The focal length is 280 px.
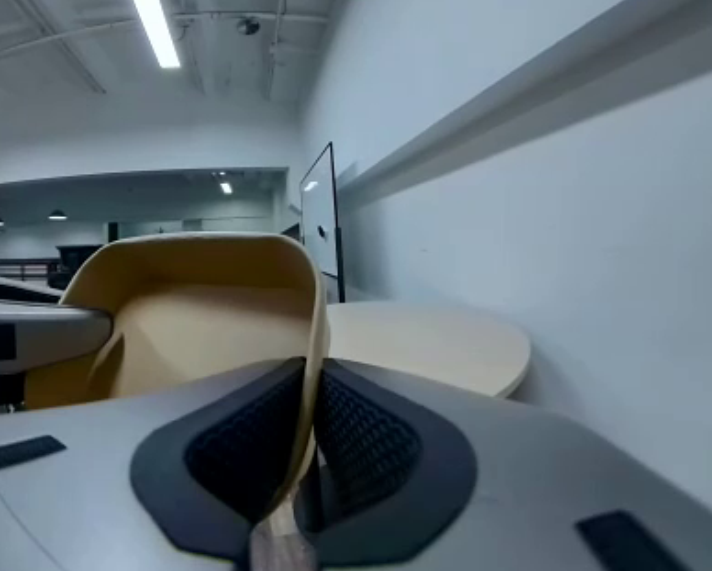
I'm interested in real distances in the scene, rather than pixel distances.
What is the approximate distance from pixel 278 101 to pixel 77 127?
2.786m

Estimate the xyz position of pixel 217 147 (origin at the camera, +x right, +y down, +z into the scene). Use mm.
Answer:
(-1731, -1671, 2872)

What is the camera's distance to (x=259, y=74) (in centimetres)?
257.4

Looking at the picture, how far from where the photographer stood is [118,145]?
2.372 metres

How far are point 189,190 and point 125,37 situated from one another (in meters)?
3.120

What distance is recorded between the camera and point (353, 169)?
5.724 ft

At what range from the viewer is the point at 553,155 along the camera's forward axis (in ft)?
2.261

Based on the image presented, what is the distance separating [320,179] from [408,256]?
0.903 m

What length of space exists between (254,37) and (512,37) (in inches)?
105.57

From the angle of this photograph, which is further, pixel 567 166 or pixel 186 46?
pixel 186 46

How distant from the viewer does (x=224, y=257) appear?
141 millimetres

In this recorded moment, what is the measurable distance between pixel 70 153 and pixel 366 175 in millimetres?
3776

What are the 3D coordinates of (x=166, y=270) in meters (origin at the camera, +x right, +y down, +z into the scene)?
(-0.115, -0.004, 0.146)

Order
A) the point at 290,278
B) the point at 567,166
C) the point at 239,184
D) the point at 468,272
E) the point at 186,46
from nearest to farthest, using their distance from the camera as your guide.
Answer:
the point at 290,278, the point at 567,166, the point at 468,272, the point at 186,46, the point at 239,184

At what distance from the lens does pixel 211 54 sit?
6.430 feet

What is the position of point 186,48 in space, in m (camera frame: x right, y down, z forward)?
(-1.691, -2.314, 1.784)

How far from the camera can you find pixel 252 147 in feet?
9.974

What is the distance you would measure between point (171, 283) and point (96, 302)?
0.054m

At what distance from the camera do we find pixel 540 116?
68.2 centimetres

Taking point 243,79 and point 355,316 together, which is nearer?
point 355,316

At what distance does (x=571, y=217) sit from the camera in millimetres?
693

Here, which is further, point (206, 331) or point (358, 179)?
point (358, 179)

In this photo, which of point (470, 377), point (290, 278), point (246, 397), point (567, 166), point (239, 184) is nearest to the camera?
point (246, 397)
